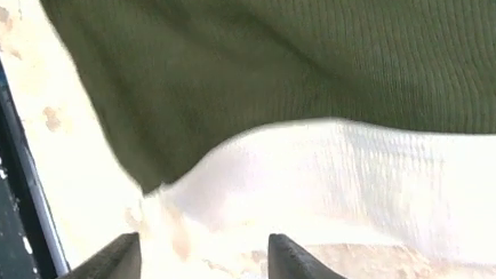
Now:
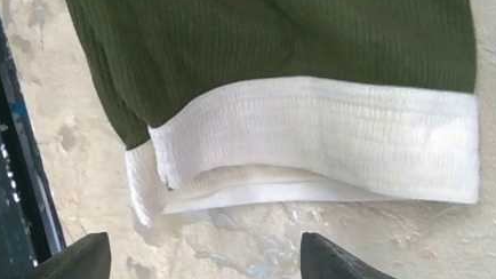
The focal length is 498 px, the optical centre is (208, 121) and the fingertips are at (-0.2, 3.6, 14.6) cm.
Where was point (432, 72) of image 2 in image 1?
[489, 113]
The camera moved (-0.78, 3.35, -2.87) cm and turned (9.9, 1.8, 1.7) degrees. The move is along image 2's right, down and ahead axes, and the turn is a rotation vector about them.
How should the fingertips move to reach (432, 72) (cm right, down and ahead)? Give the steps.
Same point in image 1: (489, 113)
Lens distortion: small
Without the rotation = (489, 113) rotated by (-9.9, -1.8, -1.7) degrees = (472, 191)
Shift in y = 191 - 72 = 119 px
Pixels from centre = 191 - 121 = 70 px
Depth = (focal length · move down - pixels from centre · move ahead) / shift = (498 · 3.35 - 70 · (-2.87)) / 119 = (1668.3 - (-200.9)) / 119 = 1869.2 / 119 = 15.7 cm
Right of the camera = (x - centre x) · depth / focal length = (432 - 208) · 15.7 / 498 = 7.1 cm
Down from the camera = (y - centre y) · depth / focal length = (72 - 121) · 15.7 / 498 = -1.5 cm
From the fingertips = (right, down, depth) - fingertips = (7.1, -1.5, 15.7) - (-0.2, 3.6, 14.6) = (7.3, -5.1, 1.1) cm
If I closed now, would that point be between the fingertips? no
